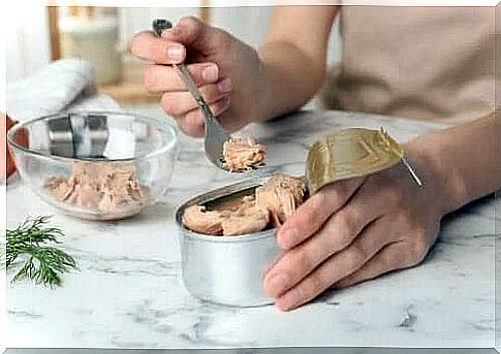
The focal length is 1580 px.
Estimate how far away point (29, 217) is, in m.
1.35
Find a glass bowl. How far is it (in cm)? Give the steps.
Location: (96, 161)
Edges: (13, 157), (173, 165)
Apparent size = sqrt((173 - 13)^2 + (165 - 157)^2) = 160 px
Real size: about 13.5 cm
Distance = focal length * real size / apparent size = 1580 * 13.5 / 160 = 133.3 cm
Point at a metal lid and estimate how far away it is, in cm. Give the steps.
Location: (349, 156)
Edges: (306, 168), (397, 142)
Apparent size = sqrt((397 - 306)^2 + (168 - 142)^2) = 95 px
Real size: about 7.1 cm
Distance = focal length * real size / apparent size = 1580 * 7.1 / 95 = 118.1 cm
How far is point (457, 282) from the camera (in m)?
1.24
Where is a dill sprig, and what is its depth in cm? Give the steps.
Location: (37, 252)
Edges: (18, 226), (60, 285)
Apparent size = sqrt((60 - 18)^2 + (285 - 226)^2) = 72 px
Real size: about 5.8 cm
Distance = focal length * real size / apparent size = 1580 * 5.8 / 72 = 127.3 cm
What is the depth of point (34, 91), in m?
1.57
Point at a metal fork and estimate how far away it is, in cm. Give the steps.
Location: (209, 117)
Edges: (159, 19), (226, 169)
Apparent size = sqrt((226 - 159)^2 + (169 - 19)^2) = 164 px
Real size: about 14.3 cm
Distance = focal length * real size / apparent size = 1580 * 14.3 / 164 = 137.8 cm
